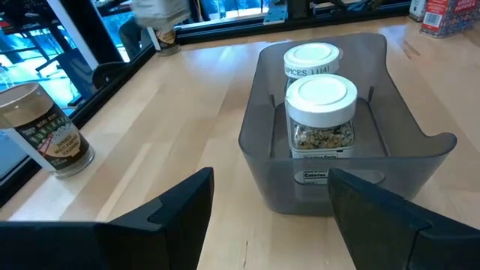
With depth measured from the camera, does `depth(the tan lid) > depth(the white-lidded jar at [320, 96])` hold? Yes
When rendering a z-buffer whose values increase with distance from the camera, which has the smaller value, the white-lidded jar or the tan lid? The white-lidded jar
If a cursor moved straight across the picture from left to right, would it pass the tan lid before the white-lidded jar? Yes
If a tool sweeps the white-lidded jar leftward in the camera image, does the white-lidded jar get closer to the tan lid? Yes
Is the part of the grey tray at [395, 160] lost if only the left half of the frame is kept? Yes
